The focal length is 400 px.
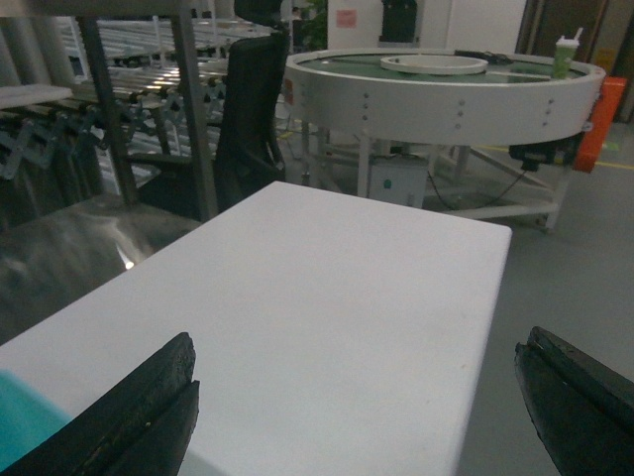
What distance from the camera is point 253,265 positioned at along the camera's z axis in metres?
0.603

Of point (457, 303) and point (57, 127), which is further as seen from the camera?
point (57, 127)

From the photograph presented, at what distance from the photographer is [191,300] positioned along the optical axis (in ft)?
1.723

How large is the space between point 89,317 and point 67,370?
0.086 m

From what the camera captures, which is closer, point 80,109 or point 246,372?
point 246,372

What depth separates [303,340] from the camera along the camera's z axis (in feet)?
1.521

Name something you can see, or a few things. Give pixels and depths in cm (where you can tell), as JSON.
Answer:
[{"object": "white table", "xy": [327, 297], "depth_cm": 53.6}, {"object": "blue box", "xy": [16, 421]}]

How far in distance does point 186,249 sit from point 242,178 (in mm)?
834

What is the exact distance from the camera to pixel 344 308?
514 mm

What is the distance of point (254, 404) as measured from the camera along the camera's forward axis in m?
0.387

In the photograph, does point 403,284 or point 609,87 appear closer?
point 403,284

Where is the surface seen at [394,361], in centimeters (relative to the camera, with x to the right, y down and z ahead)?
(7.5, 12.3, 43.4)

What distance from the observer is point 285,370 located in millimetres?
423

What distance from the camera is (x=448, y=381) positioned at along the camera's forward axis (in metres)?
0.409

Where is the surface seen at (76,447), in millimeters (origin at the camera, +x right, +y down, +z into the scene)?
(-40, 32, 65)

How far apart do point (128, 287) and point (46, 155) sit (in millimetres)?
1110

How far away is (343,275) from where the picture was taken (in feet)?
1.901

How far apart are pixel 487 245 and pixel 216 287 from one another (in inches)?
16.96
